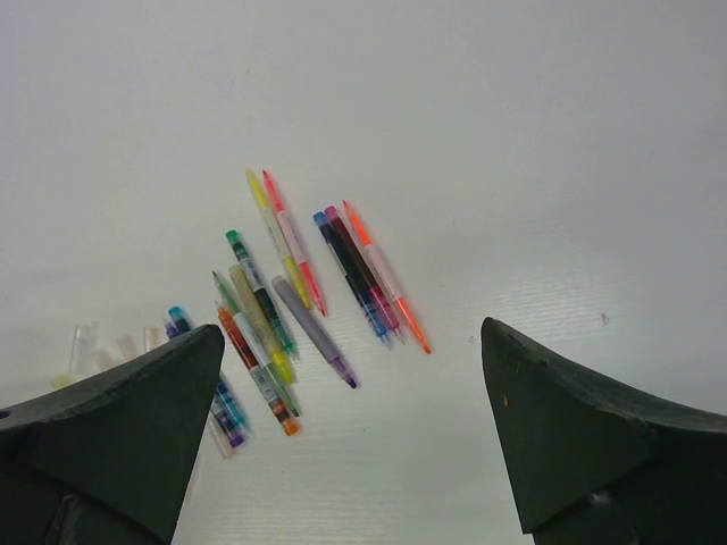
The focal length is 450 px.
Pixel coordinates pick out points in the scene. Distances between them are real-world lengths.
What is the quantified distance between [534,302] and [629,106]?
0.545ft

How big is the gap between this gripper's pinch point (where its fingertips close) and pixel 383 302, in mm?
185

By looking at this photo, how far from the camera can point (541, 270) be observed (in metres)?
0.319

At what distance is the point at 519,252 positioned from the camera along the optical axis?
324 millimetres

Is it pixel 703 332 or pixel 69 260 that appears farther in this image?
pixel 69 260

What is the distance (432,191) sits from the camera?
1.139 ft

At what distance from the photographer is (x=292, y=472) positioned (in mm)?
324

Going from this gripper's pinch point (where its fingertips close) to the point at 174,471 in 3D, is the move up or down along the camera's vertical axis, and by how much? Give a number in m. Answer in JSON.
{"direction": "down", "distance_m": 0.030}

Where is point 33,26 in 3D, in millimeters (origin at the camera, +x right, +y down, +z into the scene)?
(-356, -267, 477)

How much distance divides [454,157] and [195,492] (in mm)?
323

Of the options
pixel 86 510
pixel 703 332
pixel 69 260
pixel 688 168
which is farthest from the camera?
pixel 69 260

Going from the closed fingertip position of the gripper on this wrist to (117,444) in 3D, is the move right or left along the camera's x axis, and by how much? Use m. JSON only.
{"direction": "left", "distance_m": 0.044}

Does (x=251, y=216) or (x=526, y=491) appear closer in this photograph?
(x=526, y=491)

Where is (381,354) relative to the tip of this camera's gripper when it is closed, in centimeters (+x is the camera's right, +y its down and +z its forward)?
(1.7, 3.9, 18.0)

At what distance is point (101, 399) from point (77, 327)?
361 mm

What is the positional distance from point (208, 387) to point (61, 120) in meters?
0.438

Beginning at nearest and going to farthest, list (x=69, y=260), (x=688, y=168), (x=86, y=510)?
(x=86, y=510)
(x=688, y=168)
(x=69, y=260)

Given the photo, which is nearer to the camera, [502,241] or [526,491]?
[526,491]

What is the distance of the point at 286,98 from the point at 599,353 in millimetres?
321

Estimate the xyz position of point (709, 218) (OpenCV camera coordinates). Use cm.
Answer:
(23.5, -3.9, 30.4)

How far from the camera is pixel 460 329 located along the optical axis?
32.1 centimetres

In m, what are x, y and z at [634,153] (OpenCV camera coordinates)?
(0.196, -0.089, 0.323)

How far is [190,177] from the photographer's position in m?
0.395

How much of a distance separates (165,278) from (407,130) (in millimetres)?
237

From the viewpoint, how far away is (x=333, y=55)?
0.393 m

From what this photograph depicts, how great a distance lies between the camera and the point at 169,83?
0.423 m

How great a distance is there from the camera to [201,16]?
1.422 feet
